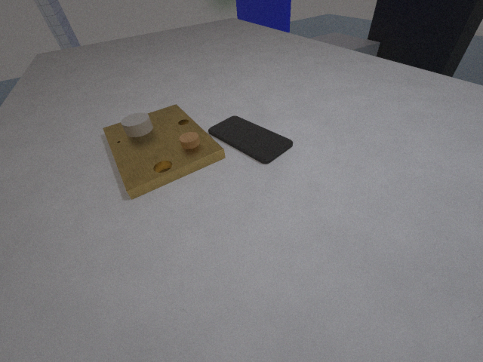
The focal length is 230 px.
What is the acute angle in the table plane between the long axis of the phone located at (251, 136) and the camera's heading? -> 39°
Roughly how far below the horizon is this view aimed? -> 43°
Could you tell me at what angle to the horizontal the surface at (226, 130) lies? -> 0°
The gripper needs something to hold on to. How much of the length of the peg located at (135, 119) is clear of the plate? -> 2 centimeters
